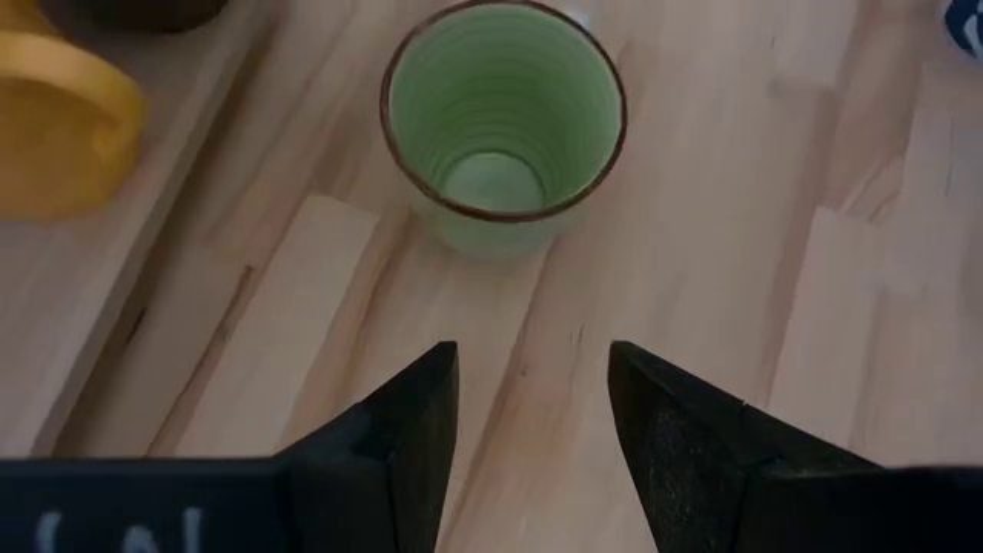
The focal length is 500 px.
<question>Give the sideways, vertical and forward/back distances from the fingertips to the mug located at 503,109. (Unit: metres) Tell me briefly.</question>
<answer>0.007 m left, 0.051 m up and 0.162 m forward to reach the mug located at 503,109.</answer>
